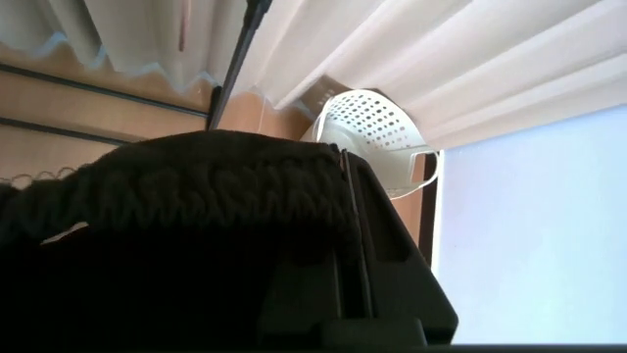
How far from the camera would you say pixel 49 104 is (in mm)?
978

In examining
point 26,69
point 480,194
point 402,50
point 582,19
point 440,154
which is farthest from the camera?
point 440,154

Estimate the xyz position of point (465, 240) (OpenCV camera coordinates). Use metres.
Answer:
(0.601, 0.248, 1.222)

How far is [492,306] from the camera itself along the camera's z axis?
1.075 metres

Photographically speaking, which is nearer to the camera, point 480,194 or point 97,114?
point 97,114

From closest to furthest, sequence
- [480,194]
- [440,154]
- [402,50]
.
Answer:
1. [402,50]
2. [480,194]
3. [440,154]

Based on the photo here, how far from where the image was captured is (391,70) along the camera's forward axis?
2.914 feet

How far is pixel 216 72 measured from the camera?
106.2cm

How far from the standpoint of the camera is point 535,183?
1.016 m

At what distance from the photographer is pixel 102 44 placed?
0.945 meters

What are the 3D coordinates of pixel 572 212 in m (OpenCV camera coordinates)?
(0.756, 0.103, 0.905)

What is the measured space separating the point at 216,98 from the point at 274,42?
34.8cm

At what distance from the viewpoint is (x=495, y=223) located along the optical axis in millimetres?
1123

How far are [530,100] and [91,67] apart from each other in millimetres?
1353

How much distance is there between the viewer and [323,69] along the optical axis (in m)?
0.899

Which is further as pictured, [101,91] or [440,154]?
[440,154]

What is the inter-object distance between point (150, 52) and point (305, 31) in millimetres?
512

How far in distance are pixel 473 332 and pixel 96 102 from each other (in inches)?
59.53

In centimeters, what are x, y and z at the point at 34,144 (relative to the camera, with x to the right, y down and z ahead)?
(-83.4, -9.7, 95.1)

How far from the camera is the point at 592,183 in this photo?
0.874 m

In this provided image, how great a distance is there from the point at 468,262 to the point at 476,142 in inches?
18.36

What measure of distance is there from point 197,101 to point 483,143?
1093mm

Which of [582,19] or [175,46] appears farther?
[175,46]
